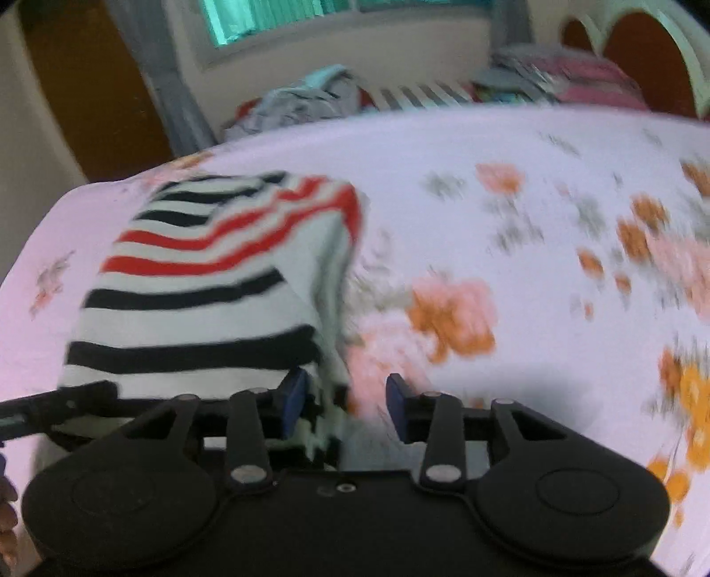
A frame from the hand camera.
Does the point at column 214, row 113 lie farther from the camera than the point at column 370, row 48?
Yes.

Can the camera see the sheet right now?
Yes.

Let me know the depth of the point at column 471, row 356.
Approx. 0.175 metres.

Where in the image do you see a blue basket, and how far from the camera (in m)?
I don't see any blue basket in this image.

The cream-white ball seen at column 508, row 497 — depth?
I don't see the cream-white ball anywhere in the frame.

